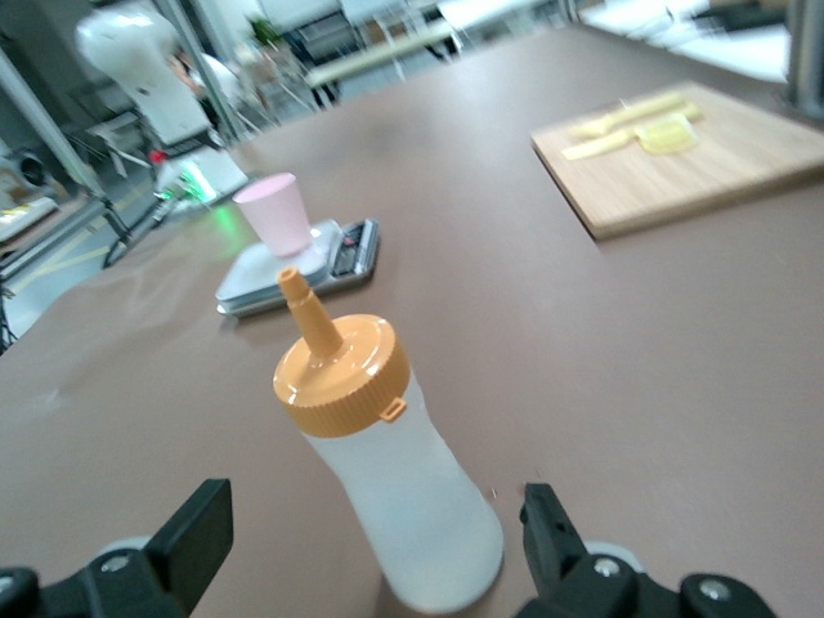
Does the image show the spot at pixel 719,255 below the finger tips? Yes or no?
No.

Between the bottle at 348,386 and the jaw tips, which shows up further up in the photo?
The bottle at 348,386.

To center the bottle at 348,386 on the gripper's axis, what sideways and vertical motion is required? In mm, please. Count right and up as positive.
[-13, 31]

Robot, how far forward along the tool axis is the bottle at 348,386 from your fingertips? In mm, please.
16

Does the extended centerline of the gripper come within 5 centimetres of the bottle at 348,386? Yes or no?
Yes.

